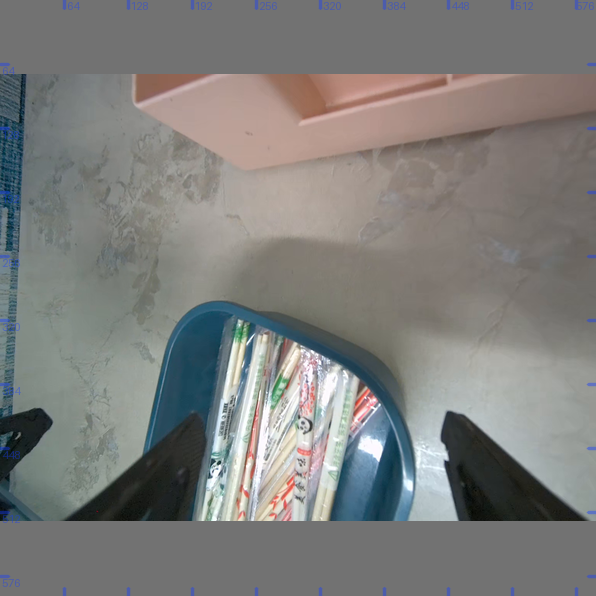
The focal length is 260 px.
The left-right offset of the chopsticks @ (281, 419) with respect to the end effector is 0.035 meters left.
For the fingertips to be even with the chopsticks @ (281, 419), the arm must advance 0.072 meters.
